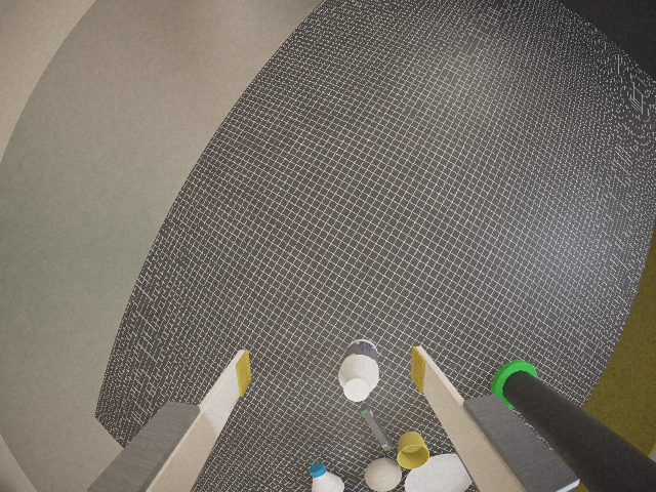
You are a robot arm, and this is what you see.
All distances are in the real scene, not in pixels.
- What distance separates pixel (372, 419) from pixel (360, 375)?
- 173 mm
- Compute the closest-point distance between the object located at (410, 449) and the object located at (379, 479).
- 14 mm
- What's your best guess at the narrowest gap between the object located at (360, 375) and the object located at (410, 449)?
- 144 mm
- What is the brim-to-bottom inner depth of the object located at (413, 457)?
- 45 mm
